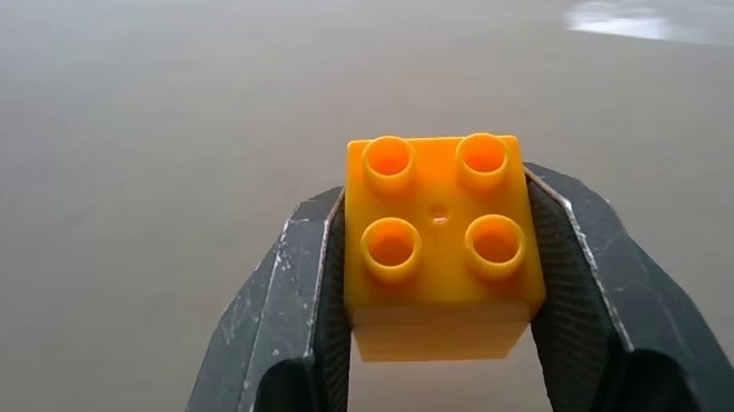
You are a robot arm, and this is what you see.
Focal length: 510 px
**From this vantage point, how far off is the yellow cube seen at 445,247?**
8.2 centimetres

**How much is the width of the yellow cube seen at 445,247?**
3.1 centimetres

